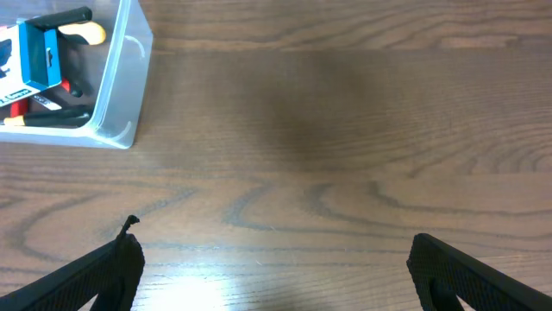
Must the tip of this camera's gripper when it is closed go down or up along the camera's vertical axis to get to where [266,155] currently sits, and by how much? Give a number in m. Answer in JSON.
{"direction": "up", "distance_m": 0.034}

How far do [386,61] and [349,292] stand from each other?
0.30 metres

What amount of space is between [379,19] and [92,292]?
1.454 feet

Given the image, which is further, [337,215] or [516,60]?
[516,60]

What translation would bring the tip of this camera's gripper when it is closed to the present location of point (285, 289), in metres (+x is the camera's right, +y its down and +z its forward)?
(0.013, 0.115, 0.213)

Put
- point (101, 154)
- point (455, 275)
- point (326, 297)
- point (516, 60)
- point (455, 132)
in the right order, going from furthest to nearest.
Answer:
point (516, 60) > point (455, 132) > point (101, 154) > point (326, 297) > point (455, 275)

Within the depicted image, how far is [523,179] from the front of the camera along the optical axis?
1.149ft

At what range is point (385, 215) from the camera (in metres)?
0.33

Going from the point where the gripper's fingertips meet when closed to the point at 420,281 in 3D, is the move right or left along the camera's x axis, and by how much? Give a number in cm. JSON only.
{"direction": "right", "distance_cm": 4.7}

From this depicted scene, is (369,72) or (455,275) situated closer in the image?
(455,275)

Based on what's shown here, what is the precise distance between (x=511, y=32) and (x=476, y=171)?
0.732 ft

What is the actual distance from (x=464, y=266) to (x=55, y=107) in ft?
1.34

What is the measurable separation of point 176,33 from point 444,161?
1.276 feet

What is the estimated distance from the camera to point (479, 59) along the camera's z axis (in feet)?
1.27

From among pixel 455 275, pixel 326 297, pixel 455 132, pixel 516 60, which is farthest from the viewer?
pixel 516 60

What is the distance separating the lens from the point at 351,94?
1.203 ft

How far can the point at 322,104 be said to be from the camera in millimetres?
362

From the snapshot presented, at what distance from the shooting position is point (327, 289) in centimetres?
31.0

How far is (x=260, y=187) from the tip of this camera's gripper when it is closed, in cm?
23.9

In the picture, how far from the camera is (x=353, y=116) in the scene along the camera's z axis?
0.36 m

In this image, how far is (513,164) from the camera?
354 millimetres

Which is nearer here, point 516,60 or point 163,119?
point 163,119

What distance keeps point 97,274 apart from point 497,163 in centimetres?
43.5

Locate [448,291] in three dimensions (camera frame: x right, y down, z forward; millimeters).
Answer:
(51, 40, 81)

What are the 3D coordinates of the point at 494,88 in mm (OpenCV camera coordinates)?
(303, -90, 379)

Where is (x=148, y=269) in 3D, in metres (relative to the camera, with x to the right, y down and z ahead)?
(-0.137, 0.126, 0.306)

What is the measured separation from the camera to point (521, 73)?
0.39 meters
